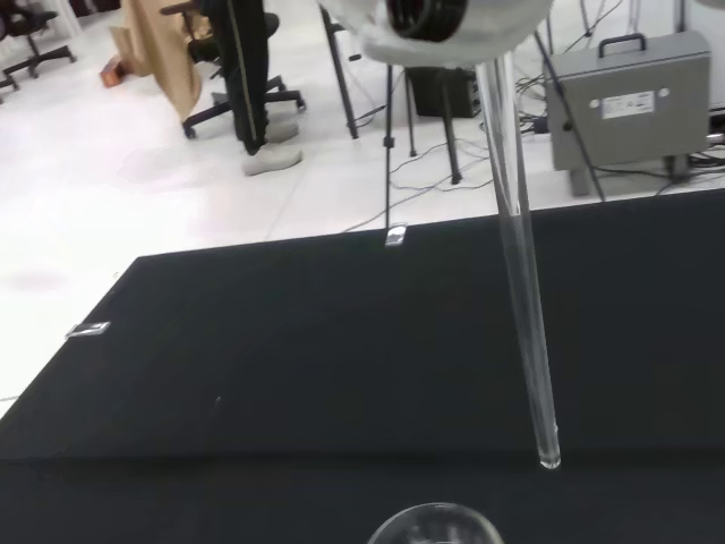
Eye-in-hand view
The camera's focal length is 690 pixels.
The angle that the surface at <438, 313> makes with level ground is 0°.
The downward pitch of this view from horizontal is 31°.
